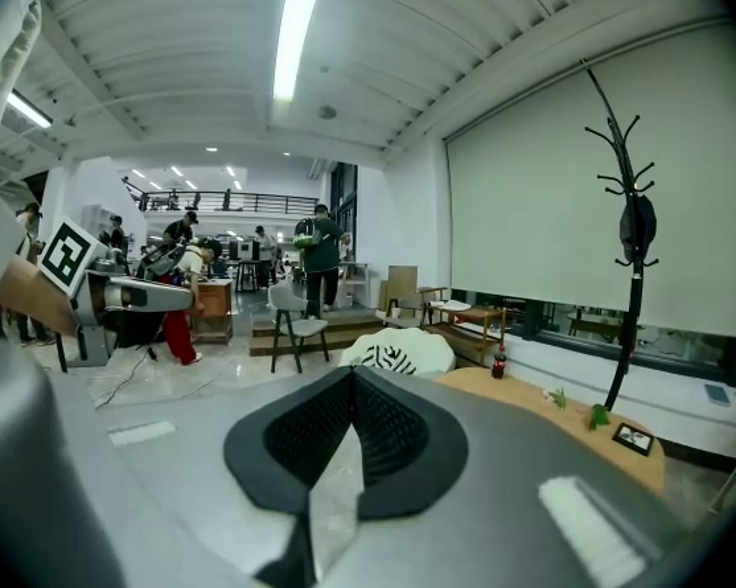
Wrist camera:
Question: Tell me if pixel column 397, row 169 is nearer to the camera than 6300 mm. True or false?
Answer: True

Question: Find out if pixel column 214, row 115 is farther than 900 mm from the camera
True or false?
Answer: True

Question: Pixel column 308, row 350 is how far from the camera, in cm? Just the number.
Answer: 214.0

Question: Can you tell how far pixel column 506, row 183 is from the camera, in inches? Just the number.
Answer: 56.1

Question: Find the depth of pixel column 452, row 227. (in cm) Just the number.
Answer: 209.5

